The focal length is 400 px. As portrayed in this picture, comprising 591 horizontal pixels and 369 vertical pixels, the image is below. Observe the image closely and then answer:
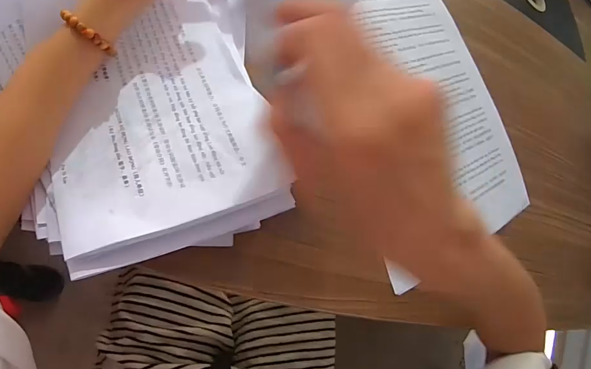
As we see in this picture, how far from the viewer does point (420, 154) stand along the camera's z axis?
0.472ft

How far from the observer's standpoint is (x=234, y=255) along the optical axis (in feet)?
0.936

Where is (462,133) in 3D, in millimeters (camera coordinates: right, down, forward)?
(172, -45, 381)

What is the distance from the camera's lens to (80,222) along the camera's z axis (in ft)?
0.696

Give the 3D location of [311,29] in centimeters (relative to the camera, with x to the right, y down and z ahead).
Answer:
(0.7, -5.7, 14.2)

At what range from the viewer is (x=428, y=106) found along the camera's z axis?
0.144 m

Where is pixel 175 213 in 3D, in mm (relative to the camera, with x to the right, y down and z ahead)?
(-70, 18, 227)

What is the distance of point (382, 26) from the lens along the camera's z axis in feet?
1.222

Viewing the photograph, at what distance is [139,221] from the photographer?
220mm

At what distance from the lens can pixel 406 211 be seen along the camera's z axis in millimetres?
149

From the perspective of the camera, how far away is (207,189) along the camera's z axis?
0.780 feet

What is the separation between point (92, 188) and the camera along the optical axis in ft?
0.741
